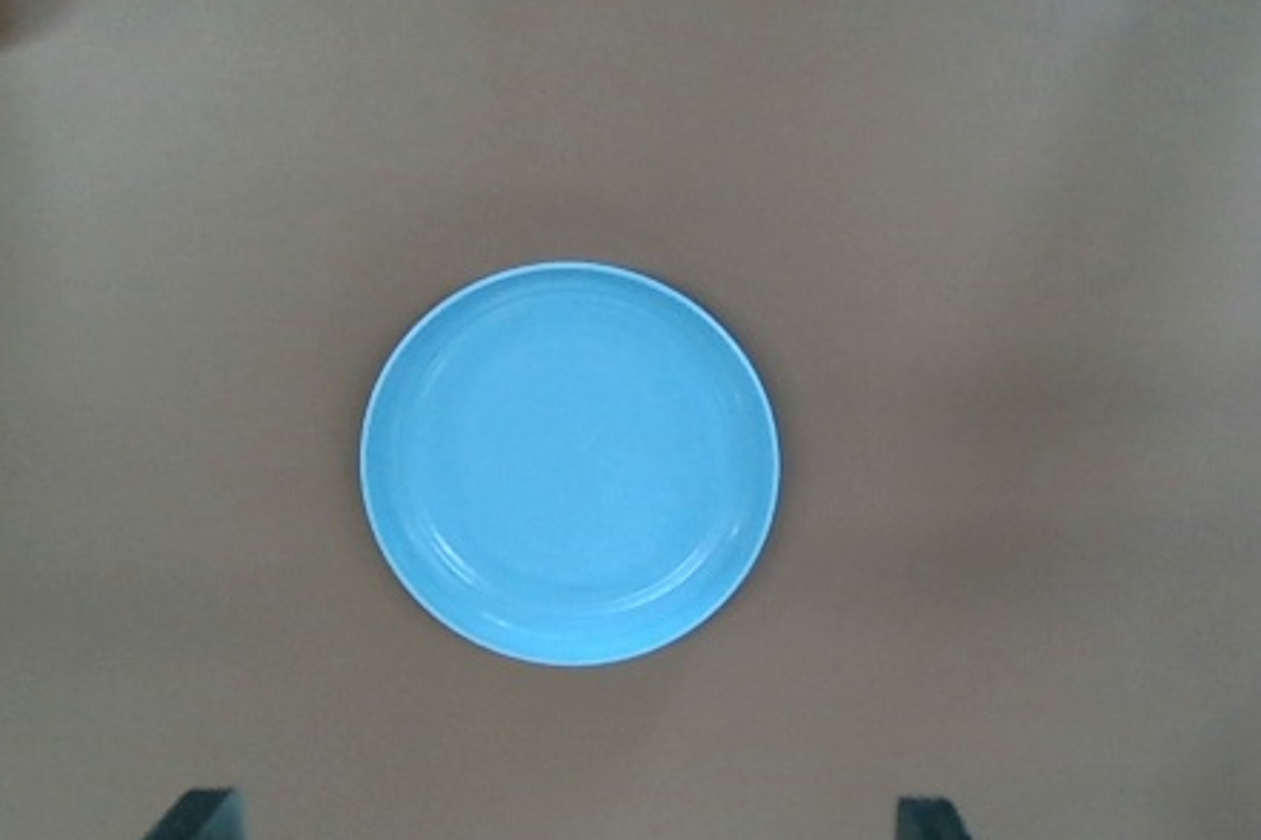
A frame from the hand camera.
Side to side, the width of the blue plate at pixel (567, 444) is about 19.9 centimeters.
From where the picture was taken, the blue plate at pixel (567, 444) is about 54.1 centimeters away.
